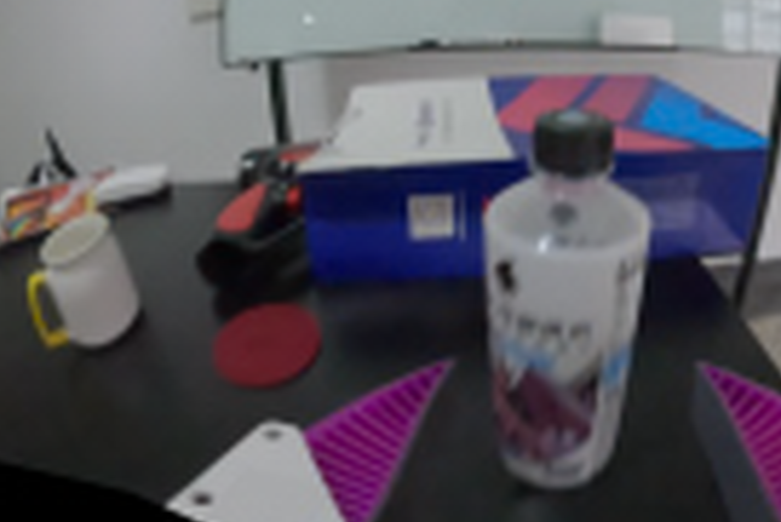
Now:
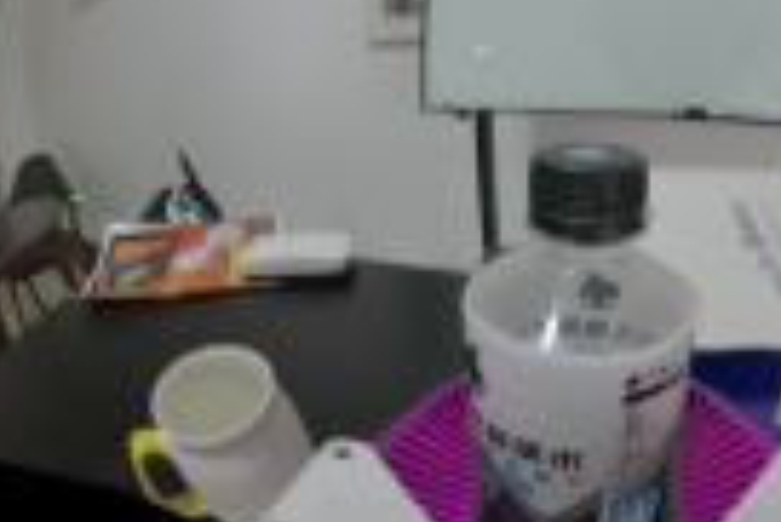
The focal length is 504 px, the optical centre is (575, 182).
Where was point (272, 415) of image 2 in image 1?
[104, 243]
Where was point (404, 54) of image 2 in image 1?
[219, 23]
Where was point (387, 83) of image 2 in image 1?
[205, 51]
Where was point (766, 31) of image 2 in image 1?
out of view
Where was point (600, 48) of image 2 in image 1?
out of view
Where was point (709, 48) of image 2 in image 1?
out of view
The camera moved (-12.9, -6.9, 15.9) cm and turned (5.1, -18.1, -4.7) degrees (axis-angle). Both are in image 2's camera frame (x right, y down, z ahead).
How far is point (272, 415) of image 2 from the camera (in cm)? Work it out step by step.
Same point in image 1: (104, 243)
Lens distortion: too large to triangulate
Depth by eye ≈ 19.7 cm
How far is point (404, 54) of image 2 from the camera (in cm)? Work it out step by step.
Same point in image 1: (219, 23)
Lens distortion: too large to triangulate
Depth by eye ≈ 120.0 cm
